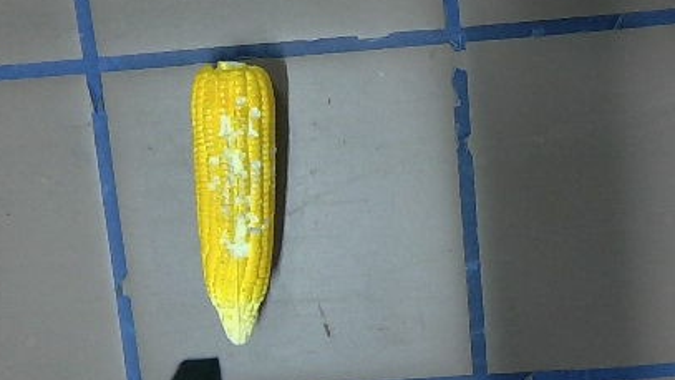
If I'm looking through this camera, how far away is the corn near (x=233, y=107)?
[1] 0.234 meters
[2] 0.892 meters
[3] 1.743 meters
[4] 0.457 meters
[4] 0.457 meters
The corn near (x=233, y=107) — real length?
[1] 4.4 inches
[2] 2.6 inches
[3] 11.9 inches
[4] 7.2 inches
[4] 7.2 inches
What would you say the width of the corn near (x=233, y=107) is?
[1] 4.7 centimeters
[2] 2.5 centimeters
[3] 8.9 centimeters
[1] 4.7 centimeters
